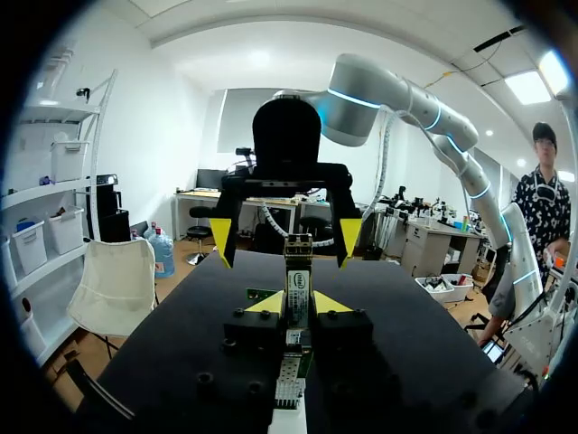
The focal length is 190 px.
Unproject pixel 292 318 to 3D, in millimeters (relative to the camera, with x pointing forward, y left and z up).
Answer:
(102, 3, -58)

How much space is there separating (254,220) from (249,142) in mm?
1261

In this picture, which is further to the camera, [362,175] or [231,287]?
[362,175]

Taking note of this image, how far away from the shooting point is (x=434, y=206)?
244.4 centimetres

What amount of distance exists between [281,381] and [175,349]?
0.728ft

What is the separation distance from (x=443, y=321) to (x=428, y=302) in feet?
0.29

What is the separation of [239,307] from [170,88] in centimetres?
277.5

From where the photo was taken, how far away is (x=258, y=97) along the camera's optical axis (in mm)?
2626

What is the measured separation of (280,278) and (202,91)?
3.36 metres

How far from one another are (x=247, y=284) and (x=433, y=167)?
355.9cm

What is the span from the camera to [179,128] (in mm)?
2116

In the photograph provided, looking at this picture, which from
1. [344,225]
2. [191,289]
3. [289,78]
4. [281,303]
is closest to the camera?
[281,303]

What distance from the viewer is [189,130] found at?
7.761 ft

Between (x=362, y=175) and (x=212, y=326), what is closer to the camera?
(x=212, y=326)

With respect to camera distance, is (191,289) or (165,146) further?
(165,146)

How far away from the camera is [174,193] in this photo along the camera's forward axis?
2343 mm

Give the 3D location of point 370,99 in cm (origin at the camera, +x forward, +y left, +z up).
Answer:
(24.7, -11.9, 20.0)

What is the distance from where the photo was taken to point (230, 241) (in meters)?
0.15

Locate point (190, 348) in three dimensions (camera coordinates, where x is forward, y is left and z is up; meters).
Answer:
(0.219, 0.174, -0.206)

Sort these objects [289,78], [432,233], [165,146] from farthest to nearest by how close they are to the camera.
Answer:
[289,78], [165,146], [432,233]

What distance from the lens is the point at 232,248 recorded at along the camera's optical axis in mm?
149

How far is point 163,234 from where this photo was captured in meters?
1.55

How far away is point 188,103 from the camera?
2108 mm
